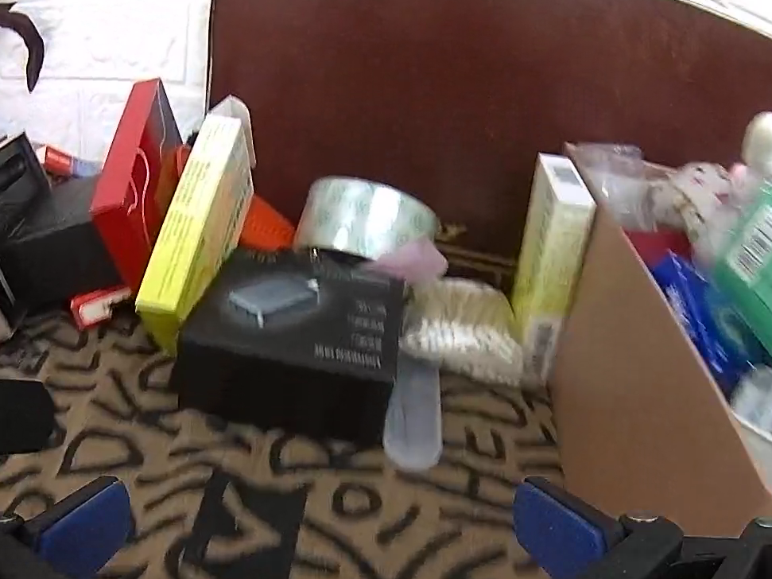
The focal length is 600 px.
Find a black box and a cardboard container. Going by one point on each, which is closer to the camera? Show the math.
Black box: at (292, 337), depth ≈ 27.5 cm
Cardboard container: at (650, 438), depth ≈ 18.9 cm
Compare the depths: 18.9 < 27.5
Answer: cardboard container
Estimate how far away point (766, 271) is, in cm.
16.3
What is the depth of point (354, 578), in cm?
22.1
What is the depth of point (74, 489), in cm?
24.4
